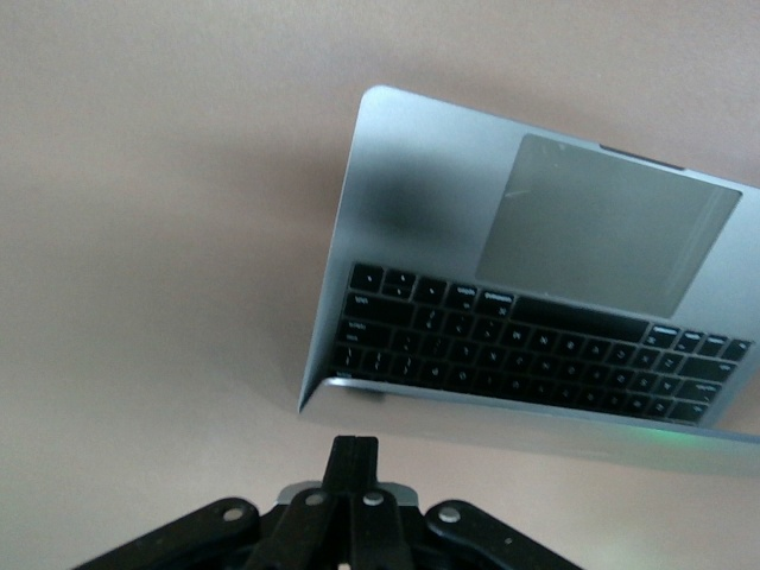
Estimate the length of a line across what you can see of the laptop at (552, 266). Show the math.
Real size ≈ 17.4 cm
Edge pixels: (523, 410), (578, 138)
Apparent size = sqrt((578 - 523)^2 + (410 - 138)^2) = 278 px
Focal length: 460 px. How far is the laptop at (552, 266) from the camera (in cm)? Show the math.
Depth = focal length * real size / apparent size = 460 * 17.4 / 278 = 28.8 cm
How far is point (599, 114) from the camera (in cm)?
23.9
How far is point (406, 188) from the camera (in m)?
0.245
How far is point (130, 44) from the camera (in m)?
0.212
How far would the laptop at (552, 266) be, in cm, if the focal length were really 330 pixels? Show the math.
Depth = focal length * real size / apparent size = 330 * 17.4 / 278 = 20.7 cm
